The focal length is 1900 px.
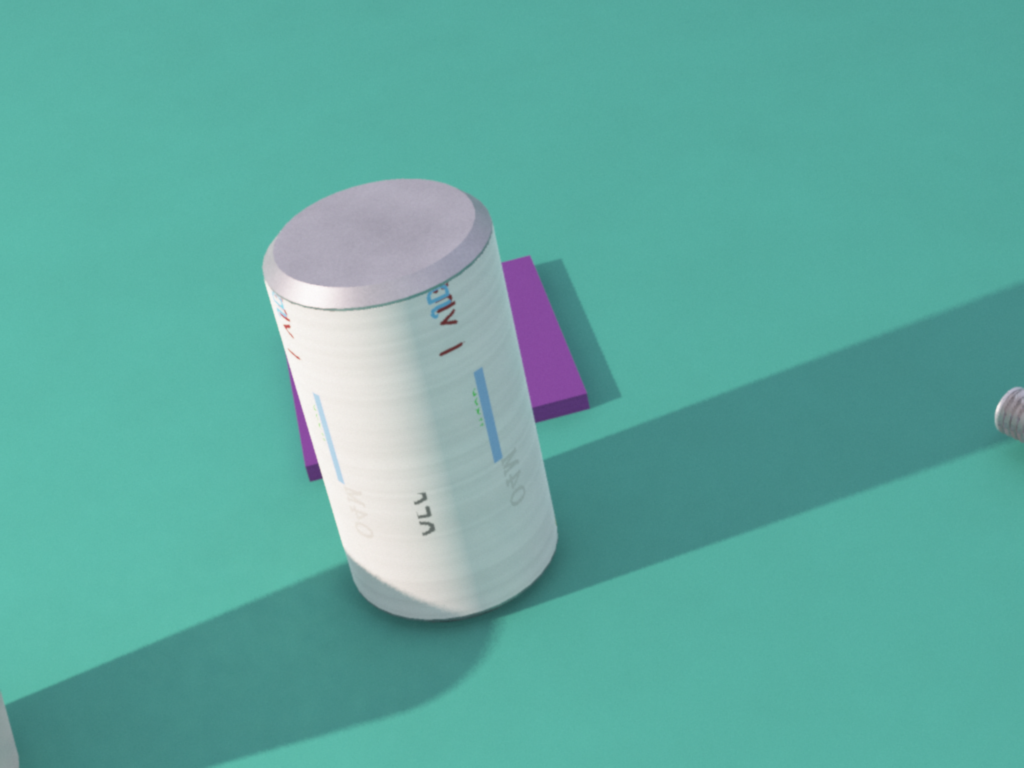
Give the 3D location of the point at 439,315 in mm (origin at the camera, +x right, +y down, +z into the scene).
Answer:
(-20, -19, 515)

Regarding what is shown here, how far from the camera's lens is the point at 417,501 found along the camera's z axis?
546 mm

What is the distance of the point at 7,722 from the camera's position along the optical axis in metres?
0.551

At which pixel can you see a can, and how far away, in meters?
(415, 396), 0.526 meters

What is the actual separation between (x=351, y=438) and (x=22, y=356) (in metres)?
0.262

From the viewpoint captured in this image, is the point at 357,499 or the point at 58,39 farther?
the point at 58,39

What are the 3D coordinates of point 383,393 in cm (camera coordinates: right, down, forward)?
(-3.6, 0.3, 52.4)

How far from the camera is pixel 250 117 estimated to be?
895mm

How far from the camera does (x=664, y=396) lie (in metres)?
0.653

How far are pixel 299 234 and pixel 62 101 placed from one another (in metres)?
0.453

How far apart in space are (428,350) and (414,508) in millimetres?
54

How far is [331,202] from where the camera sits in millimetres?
551

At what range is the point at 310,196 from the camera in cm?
81.9

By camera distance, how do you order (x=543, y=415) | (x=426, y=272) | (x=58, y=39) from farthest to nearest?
(x=58, y=39) > (x=543, y=415) > (x=426, y=272)

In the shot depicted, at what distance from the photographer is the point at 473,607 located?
570 millimetres

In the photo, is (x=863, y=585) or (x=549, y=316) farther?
(x=549, y=316)

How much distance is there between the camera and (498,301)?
1.754 ft

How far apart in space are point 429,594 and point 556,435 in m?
0.100
